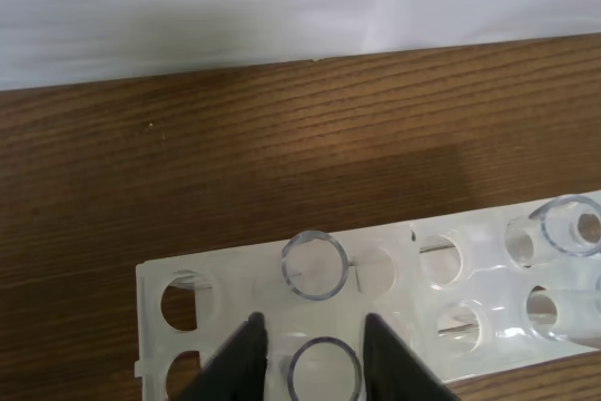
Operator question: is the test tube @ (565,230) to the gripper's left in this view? No
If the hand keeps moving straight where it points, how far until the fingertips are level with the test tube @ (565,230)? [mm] 52mm
